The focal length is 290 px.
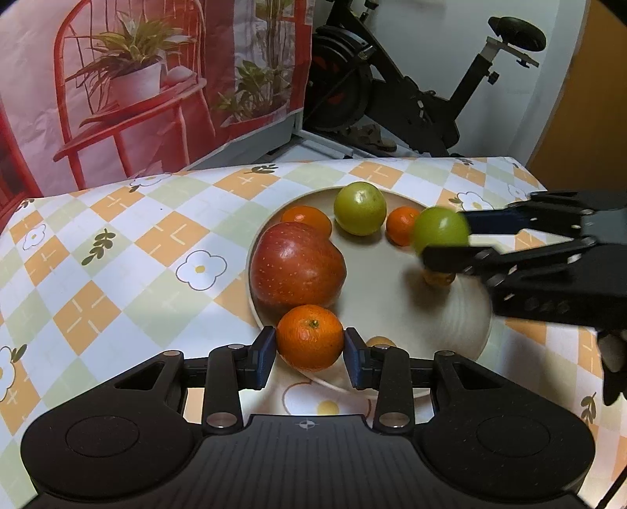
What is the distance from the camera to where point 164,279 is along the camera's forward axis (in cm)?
22.3

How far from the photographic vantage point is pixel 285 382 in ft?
0.596

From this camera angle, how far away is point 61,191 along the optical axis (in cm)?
47.0

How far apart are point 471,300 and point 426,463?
20.4 centimetres

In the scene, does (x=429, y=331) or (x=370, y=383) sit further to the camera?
(x=429, y=331)

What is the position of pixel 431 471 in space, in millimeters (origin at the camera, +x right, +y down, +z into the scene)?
(24, 40, 43)

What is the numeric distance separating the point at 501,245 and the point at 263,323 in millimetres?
274

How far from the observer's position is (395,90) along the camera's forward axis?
0.964m

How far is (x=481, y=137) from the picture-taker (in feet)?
3.589

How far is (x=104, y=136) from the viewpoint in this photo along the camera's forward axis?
50.9 centimetres

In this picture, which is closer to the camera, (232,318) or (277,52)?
(232,318)

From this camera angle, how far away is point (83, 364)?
0.547ft

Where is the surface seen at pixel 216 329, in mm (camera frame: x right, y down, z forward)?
(-66, 47, 201)

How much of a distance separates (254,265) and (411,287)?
0.432 ft

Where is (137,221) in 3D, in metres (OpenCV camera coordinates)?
(-0.175, -0.044, 0.264)

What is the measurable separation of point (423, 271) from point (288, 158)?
109.3 cm

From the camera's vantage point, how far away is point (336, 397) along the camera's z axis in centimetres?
17.8

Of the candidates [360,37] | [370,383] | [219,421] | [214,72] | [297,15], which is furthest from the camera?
[360,37]

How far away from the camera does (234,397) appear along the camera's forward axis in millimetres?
72

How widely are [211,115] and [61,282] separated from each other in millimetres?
725

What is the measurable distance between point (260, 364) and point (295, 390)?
0.278 ft

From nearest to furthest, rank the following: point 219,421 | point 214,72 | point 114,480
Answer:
1. point 114,480
2. point 219,421
3. point 214,72

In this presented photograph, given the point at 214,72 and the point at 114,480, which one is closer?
the point at 114,480
